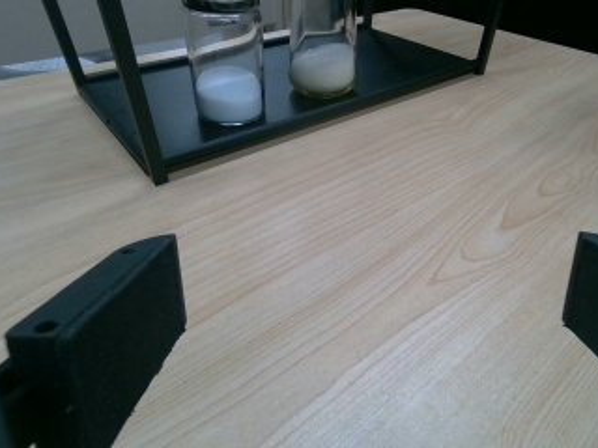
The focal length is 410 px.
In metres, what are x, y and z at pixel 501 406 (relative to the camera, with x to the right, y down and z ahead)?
(0.086, 0.077, 0.165)

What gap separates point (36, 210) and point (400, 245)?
24.0 cm

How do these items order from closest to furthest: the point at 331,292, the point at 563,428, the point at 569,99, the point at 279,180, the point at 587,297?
1. the point at 587,297
2. the point at 563,428
3. the point at 331,292
4. the point at 279,180
5. the point at 569,99

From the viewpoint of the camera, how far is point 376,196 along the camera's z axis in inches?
11.26

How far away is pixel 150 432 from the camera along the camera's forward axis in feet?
0.538

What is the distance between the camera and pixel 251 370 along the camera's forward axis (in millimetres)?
183

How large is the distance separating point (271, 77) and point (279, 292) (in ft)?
0.961

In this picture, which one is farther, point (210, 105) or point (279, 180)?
point (210, 105)

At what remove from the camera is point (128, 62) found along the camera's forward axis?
24.5cm

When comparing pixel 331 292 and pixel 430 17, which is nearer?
pixel 331 292

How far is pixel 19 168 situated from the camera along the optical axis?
32.3 cm

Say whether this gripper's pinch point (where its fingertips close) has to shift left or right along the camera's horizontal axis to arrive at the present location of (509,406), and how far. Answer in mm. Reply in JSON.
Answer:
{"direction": "right", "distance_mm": 71}

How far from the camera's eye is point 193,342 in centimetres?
19.6

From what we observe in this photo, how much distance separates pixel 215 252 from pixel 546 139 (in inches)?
12.20

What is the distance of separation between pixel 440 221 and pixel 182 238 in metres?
0.166

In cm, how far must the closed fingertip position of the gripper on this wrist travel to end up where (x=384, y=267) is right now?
12.4

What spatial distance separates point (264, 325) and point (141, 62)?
0.423 metres

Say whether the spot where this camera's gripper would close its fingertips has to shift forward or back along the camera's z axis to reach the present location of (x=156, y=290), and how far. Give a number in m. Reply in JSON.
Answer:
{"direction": "back", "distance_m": 0.028}

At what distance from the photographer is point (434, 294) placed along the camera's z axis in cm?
21.5

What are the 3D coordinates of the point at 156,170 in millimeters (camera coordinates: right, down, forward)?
(-100, -38, 294)

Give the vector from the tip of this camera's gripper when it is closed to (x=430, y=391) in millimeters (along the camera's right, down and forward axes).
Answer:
(39, 65, 59)

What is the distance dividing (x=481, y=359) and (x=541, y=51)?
1.886 ft

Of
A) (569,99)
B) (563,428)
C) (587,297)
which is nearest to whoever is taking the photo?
(587,297)

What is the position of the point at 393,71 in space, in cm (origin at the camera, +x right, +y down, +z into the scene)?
(10.8, -17.3, 45.3)

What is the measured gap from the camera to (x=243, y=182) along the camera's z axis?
305 millimetres

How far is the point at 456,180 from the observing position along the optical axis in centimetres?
30.2

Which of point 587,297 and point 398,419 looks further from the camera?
point 398,419
